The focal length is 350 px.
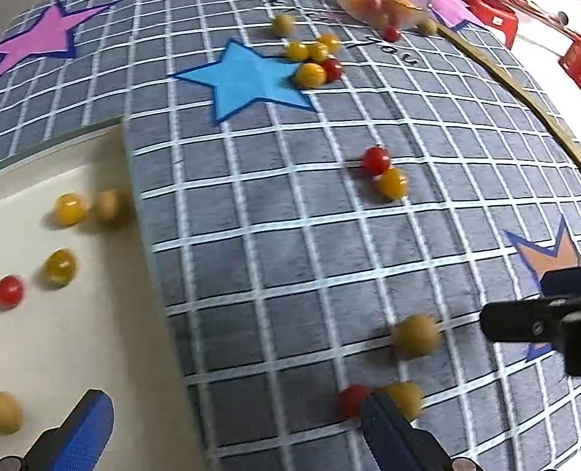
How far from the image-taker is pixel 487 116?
0.32 m

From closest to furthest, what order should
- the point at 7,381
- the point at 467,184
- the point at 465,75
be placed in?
the point at 7,381, the point at 467,184, the point at 465,75

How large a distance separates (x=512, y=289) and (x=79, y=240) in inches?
12.44

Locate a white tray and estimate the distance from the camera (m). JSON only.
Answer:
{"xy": [131, 455], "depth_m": 0.149}

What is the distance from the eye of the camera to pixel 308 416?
17.7 centimetres

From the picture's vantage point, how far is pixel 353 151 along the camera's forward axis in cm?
26.7

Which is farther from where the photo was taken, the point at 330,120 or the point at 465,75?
the point at 465,75

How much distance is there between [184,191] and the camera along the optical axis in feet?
0.77

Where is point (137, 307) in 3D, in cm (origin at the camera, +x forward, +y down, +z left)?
(19.0, 4.1, 9.0)

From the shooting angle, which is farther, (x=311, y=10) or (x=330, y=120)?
(x=311, y=10)

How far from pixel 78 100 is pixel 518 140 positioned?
0.45 metres

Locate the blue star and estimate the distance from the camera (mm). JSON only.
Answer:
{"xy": [246, 79], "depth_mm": 297}

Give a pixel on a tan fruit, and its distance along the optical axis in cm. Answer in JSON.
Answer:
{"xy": [416, 334], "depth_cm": 18.6}

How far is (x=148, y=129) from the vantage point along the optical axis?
259 mm

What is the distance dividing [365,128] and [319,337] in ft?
0.58

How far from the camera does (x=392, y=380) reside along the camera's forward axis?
191 millimetres

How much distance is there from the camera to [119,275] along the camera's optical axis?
19.7cm

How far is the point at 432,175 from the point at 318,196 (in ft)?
0.33

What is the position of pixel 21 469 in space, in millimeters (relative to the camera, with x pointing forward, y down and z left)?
(49, 52, 61)

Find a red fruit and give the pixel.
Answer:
[354,400]

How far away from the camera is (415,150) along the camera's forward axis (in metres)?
0.28
